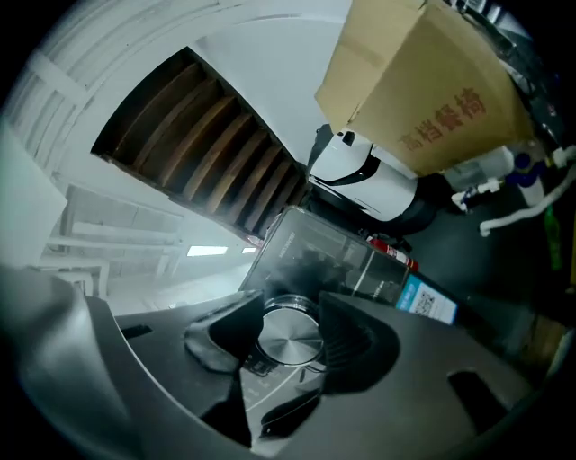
The distance from the camera to point (189, 206) is 112.7 centimetres.
Looking through the camera, point (399, 244) is about 94.1 centimetres away.
Looking through the camera, point (298, 270) is about 12.1 centimetres away.
The camera is separated from point (248, 154) by 139.1 centimetres.
The distance separating point (221, 236) and point (366, 153) is roughly 313.1 centimetres.
